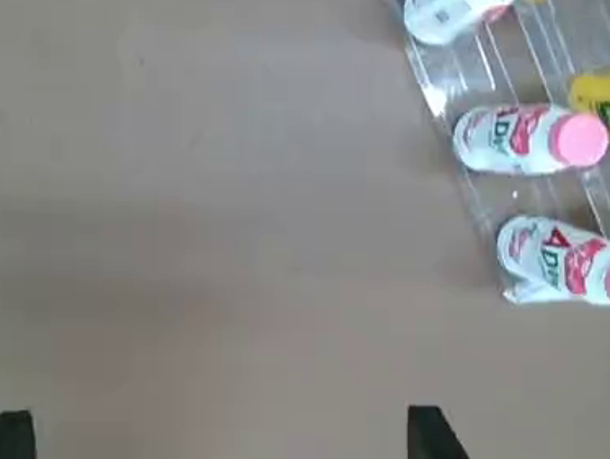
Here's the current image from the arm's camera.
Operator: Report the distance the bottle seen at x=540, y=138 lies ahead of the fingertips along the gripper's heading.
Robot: 33.9 cm
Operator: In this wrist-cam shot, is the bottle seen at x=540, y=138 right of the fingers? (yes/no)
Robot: Yes
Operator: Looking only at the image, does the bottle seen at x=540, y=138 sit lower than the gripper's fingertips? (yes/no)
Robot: No
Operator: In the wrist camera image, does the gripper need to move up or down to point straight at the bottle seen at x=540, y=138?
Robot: Up
